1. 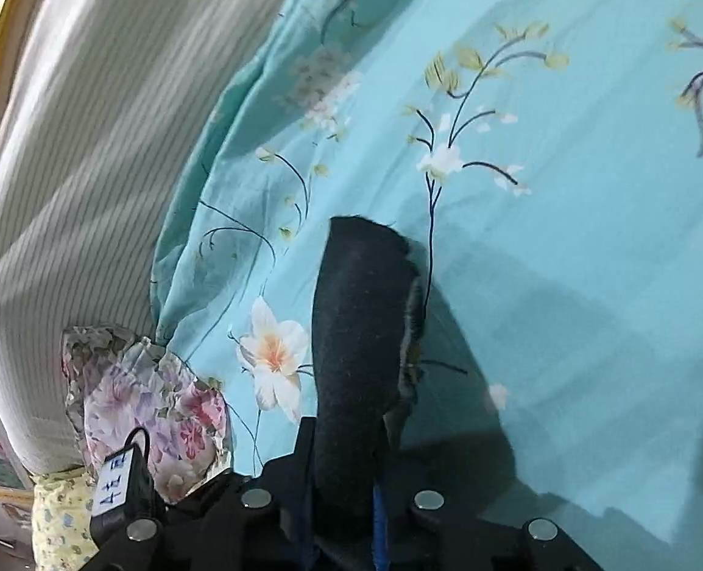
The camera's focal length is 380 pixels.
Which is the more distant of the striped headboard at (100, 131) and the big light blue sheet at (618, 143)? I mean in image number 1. striped headboard
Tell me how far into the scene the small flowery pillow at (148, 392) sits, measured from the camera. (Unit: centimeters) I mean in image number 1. 40.9
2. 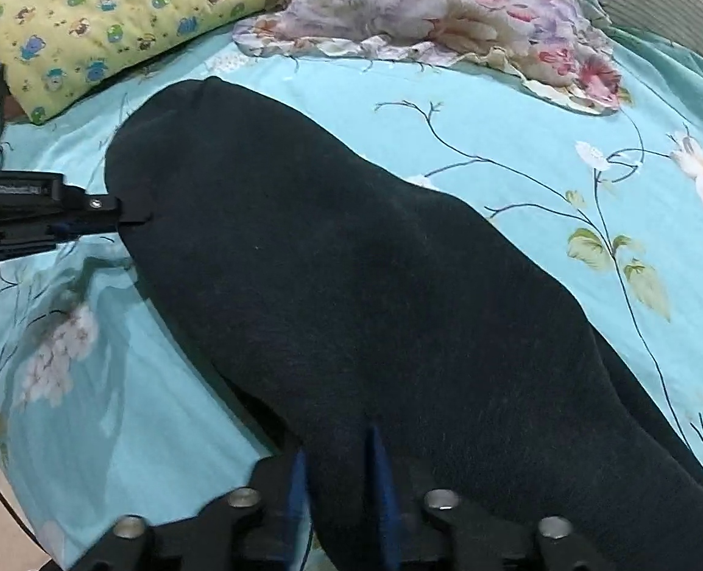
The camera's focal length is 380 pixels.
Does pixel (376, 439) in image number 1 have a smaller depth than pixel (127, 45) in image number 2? yes
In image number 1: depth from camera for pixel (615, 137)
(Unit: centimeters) 9.7
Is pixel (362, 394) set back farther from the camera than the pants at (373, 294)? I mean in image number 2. no
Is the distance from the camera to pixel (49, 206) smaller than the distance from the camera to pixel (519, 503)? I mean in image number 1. no
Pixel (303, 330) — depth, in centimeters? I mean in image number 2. 14.1
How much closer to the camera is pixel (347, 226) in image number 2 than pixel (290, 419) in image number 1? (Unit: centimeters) 11.0
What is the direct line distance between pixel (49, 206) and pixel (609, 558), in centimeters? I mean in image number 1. 50.6
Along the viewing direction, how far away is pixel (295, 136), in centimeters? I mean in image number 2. 20.9
